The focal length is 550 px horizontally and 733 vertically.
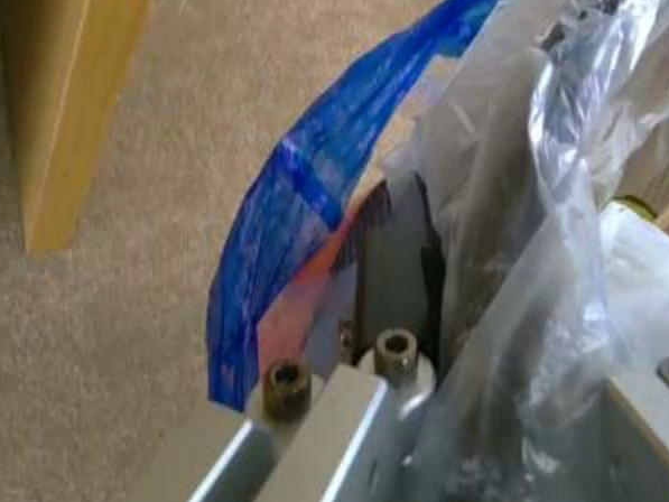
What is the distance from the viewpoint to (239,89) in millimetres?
520

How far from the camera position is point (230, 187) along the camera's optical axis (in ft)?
1.597

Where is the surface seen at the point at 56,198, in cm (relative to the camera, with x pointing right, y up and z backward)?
(-17.5, 2.5, -36.7)

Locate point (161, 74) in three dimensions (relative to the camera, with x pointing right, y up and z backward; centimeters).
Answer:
(-14.5, 11.3, -48.0)

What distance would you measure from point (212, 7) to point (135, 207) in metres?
0.175

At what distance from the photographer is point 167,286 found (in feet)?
1.435

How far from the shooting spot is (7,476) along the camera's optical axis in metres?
0.356

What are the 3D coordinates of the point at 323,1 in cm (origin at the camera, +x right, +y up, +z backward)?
(-1.1, 20.9, -61.0)

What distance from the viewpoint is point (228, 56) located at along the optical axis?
1.709 feet

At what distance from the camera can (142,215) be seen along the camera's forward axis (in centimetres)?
44.1

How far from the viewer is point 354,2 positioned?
63.9 cm

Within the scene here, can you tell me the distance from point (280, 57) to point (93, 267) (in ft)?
0.793

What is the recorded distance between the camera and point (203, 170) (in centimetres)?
47.8

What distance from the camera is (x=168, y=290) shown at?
437 mm
